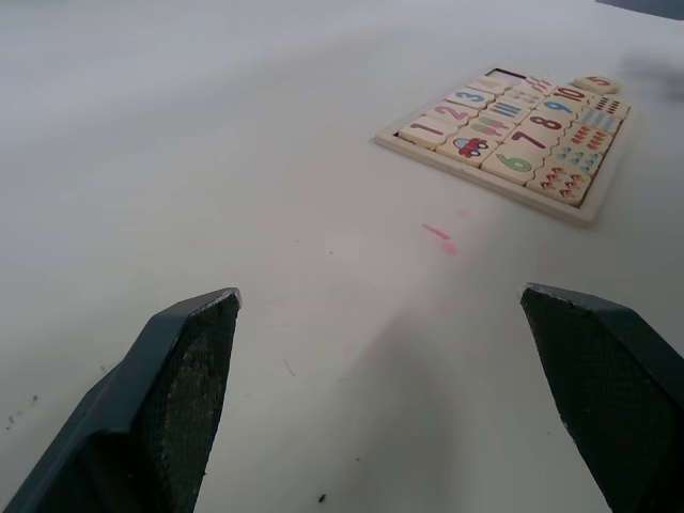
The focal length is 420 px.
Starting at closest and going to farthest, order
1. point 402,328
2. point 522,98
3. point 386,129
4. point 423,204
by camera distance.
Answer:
point 402,328, point 423,204, point 386,129, point 522,98

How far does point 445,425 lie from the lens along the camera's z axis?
0.125 metres

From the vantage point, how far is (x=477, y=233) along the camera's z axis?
0.199 metres

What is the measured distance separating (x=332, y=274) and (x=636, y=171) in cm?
21.8

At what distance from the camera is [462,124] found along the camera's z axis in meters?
0.269

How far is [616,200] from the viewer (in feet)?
0.761

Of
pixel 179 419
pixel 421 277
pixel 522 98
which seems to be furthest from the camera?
pixel 522 98

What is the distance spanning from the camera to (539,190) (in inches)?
8.75

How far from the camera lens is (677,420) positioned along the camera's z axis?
57mm

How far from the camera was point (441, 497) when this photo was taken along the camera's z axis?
0.363ft

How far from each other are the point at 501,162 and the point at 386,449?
0.587 feet

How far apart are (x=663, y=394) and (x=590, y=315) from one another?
0.74 inches

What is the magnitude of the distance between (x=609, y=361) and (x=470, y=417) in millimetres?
66

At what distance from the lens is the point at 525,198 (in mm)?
220

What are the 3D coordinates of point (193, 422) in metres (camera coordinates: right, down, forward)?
(-0.026, 0.029, 0.073)

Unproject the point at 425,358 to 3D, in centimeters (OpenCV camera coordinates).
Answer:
(2.9, 3.5, 14.3)

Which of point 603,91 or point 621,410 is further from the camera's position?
point 603,91

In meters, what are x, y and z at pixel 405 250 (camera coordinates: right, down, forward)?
(0.028, -0.003, 0.185)

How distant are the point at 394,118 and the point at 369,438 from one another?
0.220 metres

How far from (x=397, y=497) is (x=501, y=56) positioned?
0.419 meters

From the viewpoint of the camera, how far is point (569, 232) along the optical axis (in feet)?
0.678

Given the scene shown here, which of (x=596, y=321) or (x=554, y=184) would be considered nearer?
(x=596, y=321)

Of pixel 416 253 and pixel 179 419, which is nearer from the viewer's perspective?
pixel 179 419
